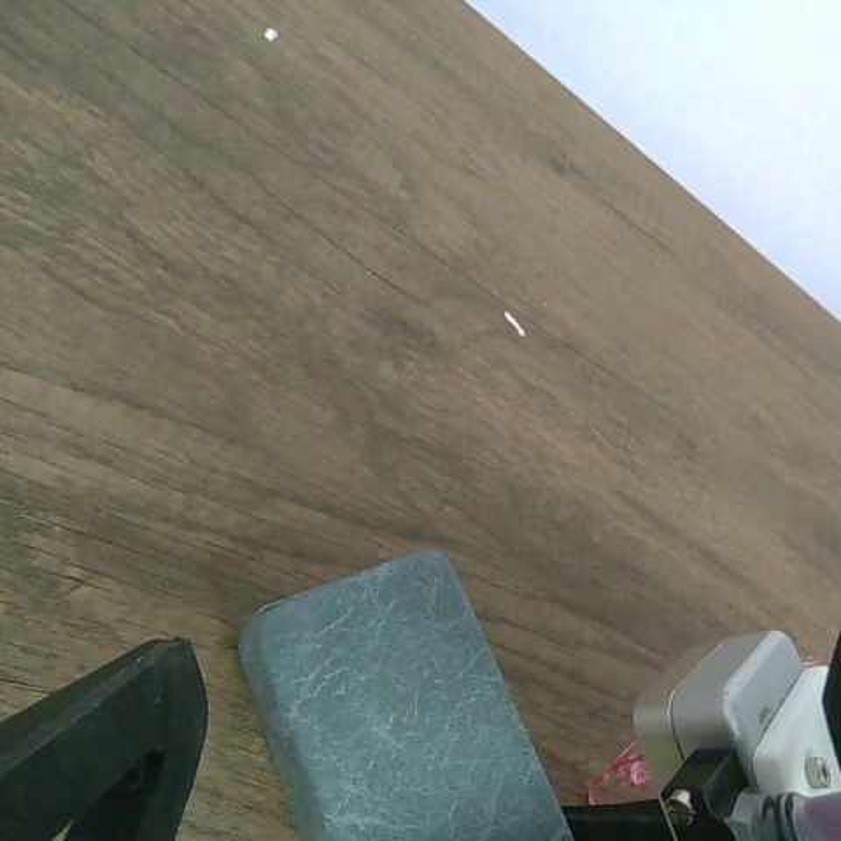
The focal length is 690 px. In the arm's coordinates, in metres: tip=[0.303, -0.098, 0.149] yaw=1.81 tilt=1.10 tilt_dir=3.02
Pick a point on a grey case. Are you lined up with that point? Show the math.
Grey case: at (396, 736)
Spot straight below the gripper: (234, 763)
Offset right in the image ≈ 0.033 m
Offset up in the image ≈ 0.006 m
Image right, in the arm's axes = (cos(yaw), sin(yaw)) = (cos(1.81), sin(1.81)) = (-0.237, 0.972)
Image up, in the arm's axes = (-sin(yaw), cos(yaw)) = (-0.972, -0.237)
Move = offset right · image right + offset up · image up = 0.033 · (-0.237, 0.972) + 0.006 · (-0.972, -0.237) = (-0.014, 0.031) m
Goal = tip + move = (0.303, -0.098) + (-0.014, 0.031) = (0.289, -0.067) m
Length of the move = √((-0.014)² + 0.031²) = 0.034 m
Lined up (within 0.02 m)? 0.034 ≥ 0.02, so no
